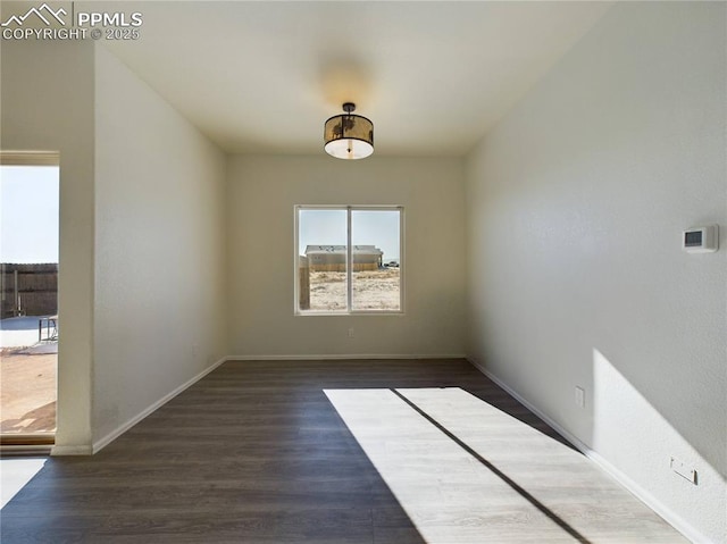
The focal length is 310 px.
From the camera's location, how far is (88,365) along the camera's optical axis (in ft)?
6.70

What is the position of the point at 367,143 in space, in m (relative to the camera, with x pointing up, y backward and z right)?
(1.11, -2.70, 0.03)

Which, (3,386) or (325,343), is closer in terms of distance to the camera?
(3,386)

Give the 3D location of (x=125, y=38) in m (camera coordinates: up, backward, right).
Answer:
(1.54, -2.04, -1.56)

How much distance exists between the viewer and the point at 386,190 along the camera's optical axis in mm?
4250

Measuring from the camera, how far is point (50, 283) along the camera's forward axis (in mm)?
2098

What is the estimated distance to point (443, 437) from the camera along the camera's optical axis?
225 centimetres

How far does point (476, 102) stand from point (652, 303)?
220 centimetres

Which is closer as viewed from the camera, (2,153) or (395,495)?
(395,495)

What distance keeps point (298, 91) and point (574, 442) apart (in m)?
3.42

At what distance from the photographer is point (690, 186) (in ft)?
4.62

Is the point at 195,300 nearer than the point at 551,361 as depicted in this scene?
No

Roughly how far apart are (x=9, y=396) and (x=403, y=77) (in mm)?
3637

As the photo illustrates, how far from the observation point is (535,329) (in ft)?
8.64

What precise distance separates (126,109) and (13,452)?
8.15 feet

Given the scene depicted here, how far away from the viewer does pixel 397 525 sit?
149cm

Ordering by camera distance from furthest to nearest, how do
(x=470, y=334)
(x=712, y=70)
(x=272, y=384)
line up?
(x=470, y=334) > (x=272, y=384) > (x=712, y=70)

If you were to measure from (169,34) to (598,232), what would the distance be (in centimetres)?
302

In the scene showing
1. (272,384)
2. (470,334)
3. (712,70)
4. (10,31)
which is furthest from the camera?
(470,334)

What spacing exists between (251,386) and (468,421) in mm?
2141

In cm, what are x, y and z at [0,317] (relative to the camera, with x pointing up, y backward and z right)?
(-30, -208, -243)

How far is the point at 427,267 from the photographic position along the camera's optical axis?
427cm

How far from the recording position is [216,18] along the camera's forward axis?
1.89m
